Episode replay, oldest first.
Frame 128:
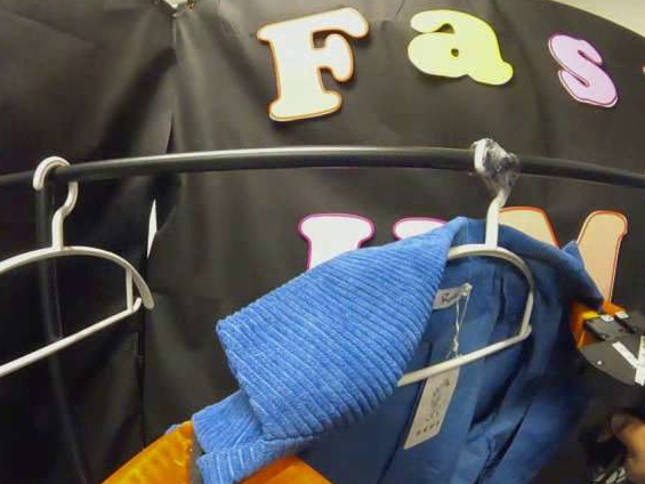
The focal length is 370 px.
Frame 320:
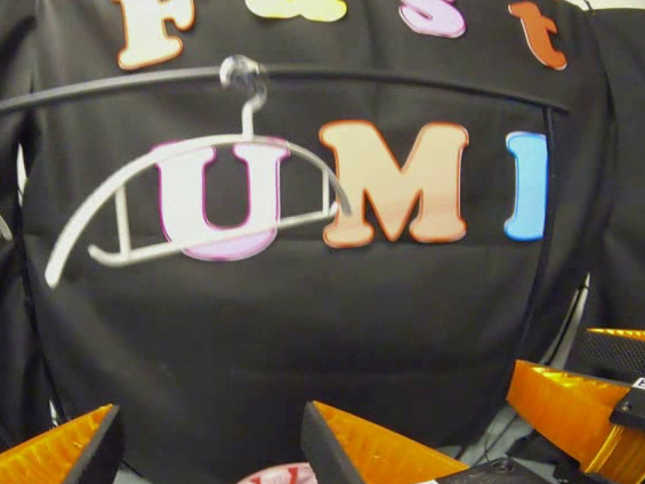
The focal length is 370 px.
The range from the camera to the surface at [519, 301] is 84.4 cm.
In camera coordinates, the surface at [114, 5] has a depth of 63.1 cm.
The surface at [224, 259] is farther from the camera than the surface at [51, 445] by 67.4 cm.
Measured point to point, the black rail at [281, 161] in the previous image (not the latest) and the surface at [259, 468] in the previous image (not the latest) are 22.2 cm apart.
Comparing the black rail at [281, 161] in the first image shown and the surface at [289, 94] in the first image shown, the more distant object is the surface at [289, 94] in the first image shown.
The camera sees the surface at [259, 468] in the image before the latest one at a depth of 9.1 cm.
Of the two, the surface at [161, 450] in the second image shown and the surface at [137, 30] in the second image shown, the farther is the surface at [161, 450] in the second image shown.
